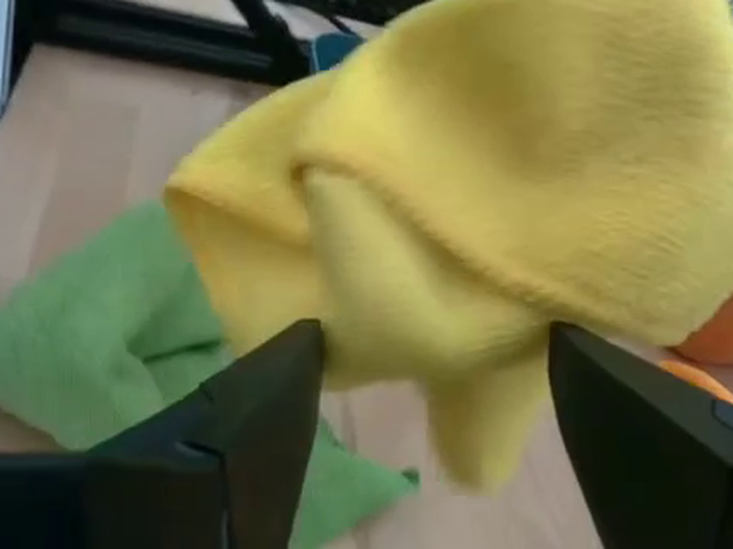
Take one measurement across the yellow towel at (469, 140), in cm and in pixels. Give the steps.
True size ≈ 7.5 cm
Opposite edges: (389, 26), (608, 336)
Apparent size = √((608 - 389)² + (336 - 26)²) = 380 px
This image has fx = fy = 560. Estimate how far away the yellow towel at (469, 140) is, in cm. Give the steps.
Depth = focal length · true size / apparent size = 560 · 7.5 / 380 = 11.1 cm
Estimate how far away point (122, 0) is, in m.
0.499
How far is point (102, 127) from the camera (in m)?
0.416
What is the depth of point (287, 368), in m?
0.081
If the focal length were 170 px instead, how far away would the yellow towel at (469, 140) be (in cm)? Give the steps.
Depth = focal length · true size / apparent size = 170 · 7.5 / 380 = 3.4 cm
